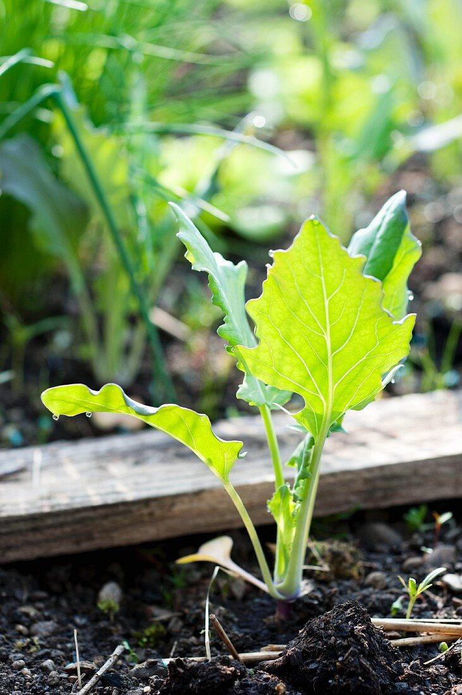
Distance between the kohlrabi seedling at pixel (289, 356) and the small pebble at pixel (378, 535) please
Around 0.159 m.
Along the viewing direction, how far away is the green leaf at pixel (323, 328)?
Around 0.393 m.
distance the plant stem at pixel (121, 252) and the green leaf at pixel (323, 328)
Around 0.187 m.
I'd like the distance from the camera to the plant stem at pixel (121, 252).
Around 0.555 m.
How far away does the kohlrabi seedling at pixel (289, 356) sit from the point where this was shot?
Around 0.401 m.
